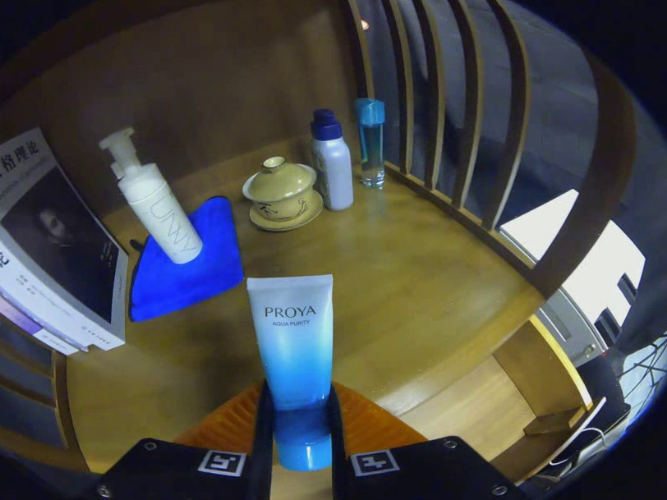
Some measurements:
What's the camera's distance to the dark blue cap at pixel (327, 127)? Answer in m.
0.249 meters.
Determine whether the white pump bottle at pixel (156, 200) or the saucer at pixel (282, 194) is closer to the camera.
The white pump bottle.
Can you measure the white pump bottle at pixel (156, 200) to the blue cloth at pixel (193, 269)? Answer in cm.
9.2 centimeters.
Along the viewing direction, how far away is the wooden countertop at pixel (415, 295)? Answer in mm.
237 millimeters.
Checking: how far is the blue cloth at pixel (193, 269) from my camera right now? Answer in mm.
250 millimeters.
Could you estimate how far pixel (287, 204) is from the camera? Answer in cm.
27.6 centimeters.
